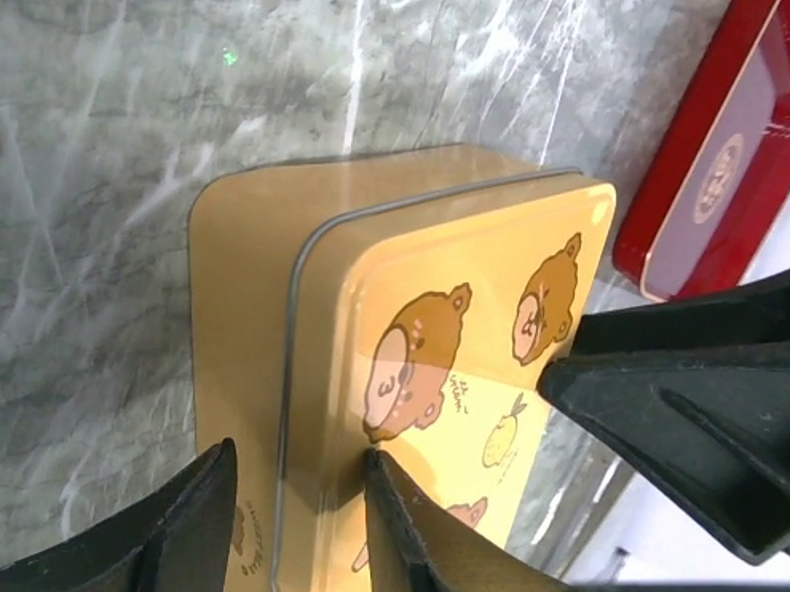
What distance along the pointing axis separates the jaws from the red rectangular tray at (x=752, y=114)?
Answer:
0.293 metres.
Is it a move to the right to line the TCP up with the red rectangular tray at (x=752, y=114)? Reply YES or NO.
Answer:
YES.
